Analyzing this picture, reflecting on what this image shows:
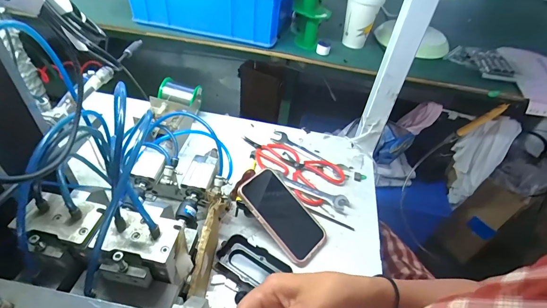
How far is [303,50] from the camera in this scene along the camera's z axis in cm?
66.8

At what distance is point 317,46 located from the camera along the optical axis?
649 millimetres

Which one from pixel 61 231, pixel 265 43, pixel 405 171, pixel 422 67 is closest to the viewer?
pixel 61 231

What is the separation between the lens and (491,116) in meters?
0.85

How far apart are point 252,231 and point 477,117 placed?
0.73 m

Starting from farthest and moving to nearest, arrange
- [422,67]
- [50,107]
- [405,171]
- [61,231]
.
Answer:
[405,171] > [422,67] > [50,107] > [61,231]

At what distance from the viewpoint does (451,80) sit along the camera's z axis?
0.65 m

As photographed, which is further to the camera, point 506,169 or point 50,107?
point 506,169

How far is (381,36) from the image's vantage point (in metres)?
0.74

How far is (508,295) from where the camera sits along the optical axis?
23.1 centimetres

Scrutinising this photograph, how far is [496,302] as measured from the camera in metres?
0.23

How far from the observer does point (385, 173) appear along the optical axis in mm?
1018

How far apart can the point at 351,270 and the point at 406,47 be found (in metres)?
0.36

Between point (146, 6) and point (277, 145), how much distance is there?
402 mm

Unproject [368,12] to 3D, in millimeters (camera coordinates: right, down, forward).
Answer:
(205, -304, 672)

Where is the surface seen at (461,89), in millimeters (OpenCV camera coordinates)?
(390, -135, 645)

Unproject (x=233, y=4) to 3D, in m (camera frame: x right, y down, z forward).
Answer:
(-0.078, -0.288, 0.602)

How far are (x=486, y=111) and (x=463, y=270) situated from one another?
68.6 centimetres

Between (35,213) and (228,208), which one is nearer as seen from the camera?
(35,213)

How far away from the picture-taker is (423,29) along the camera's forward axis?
19.38 inches

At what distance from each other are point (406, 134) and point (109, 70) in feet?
2.67

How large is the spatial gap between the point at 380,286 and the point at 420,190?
34.20 inches

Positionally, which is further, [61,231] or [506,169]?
[506,169]
